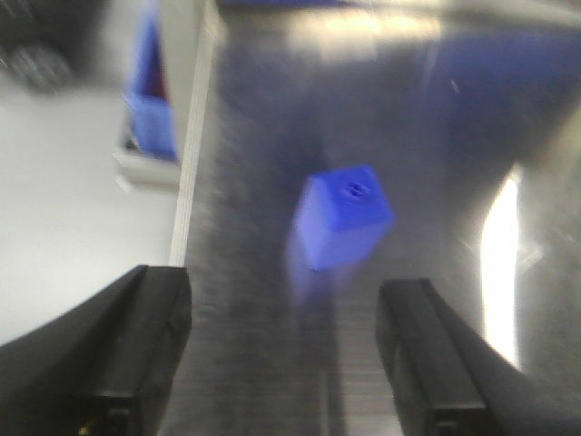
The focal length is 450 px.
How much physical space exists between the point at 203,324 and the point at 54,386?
24.4 centimetres

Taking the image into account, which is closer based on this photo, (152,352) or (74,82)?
(152,352)

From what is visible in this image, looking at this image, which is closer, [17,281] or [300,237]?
[300,237]

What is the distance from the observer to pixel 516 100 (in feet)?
1.510

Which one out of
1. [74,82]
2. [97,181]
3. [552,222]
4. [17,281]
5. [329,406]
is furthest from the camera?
[74,82]

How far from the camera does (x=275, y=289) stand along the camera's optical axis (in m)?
0.322

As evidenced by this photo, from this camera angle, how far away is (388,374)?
4.20 inches

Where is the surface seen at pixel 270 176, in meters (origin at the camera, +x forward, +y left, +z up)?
(0.372, 0.009, 0.017)

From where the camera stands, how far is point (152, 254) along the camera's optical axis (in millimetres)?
1102

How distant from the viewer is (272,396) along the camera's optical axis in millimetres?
285

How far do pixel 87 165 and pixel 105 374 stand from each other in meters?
1.219

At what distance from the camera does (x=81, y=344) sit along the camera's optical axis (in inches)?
3.08

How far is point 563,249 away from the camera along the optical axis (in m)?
0.373

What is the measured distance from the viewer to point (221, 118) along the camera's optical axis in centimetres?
39.8

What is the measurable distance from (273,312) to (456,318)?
225 millimetres

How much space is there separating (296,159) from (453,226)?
14.1cm

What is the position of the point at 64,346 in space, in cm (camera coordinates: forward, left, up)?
(7.6, 3.7, -2.5)

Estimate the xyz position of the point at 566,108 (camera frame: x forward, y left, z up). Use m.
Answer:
(0.462, -0.293, 0.091)

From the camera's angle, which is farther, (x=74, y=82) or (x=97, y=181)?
(x=74, y=82)

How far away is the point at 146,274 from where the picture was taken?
11.0 cm

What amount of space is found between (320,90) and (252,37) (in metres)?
0.093

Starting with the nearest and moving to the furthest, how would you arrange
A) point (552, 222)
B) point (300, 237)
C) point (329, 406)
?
point (329, 406), point (300, 237), point (552, 222)

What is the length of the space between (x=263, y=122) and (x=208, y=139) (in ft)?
0.174
